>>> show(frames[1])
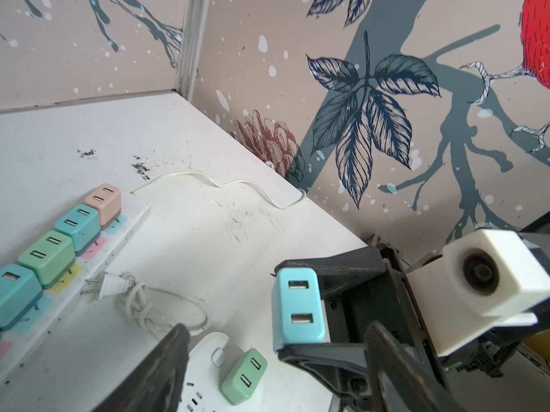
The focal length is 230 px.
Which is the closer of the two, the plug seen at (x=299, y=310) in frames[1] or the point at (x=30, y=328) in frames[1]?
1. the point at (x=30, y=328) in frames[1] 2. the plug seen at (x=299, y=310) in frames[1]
2.
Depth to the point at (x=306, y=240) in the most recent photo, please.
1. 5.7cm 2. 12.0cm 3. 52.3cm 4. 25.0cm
3.
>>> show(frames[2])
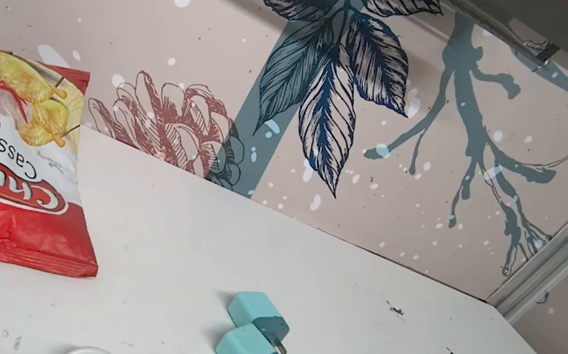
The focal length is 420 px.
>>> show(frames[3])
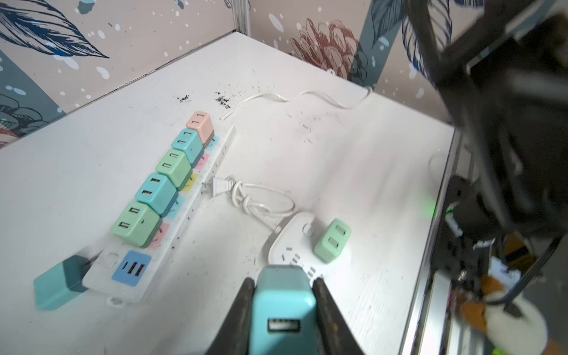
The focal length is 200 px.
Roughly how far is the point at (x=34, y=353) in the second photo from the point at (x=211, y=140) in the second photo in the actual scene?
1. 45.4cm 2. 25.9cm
1.
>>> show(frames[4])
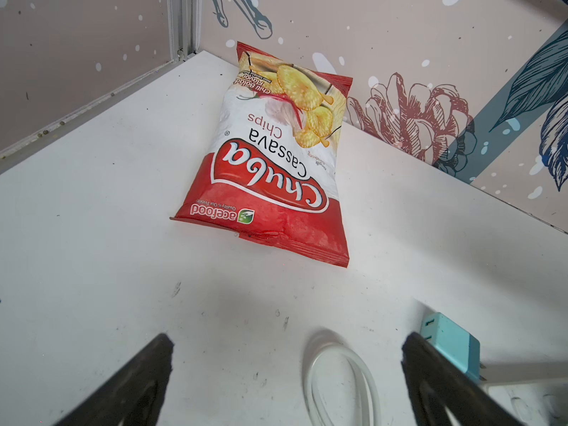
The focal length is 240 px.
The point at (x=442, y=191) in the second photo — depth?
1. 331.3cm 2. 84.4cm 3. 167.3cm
2.
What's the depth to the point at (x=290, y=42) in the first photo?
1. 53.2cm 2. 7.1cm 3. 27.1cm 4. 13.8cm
1.
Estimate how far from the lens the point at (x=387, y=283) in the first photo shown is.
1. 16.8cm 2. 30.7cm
1.
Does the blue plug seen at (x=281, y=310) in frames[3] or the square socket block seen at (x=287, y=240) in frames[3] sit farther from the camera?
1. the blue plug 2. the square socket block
2.
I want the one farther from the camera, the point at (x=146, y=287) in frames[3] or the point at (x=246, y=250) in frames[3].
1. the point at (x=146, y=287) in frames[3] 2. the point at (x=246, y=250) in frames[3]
2.
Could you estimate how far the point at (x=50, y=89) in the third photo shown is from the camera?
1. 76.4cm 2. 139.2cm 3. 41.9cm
3.
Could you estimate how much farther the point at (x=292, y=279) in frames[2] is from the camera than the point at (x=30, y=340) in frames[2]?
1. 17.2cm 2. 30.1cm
2.
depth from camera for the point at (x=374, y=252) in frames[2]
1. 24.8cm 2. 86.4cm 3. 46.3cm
2.
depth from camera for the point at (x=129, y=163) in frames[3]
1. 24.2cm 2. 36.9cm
2.
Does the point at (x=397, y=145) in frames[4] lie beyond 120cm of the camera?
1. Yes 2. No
2.
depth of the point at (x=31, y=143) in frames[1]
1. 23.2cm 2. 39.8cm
2.
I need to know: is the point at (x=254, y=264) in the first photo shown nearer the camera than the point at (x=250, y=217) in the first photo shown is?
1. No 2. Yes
2.
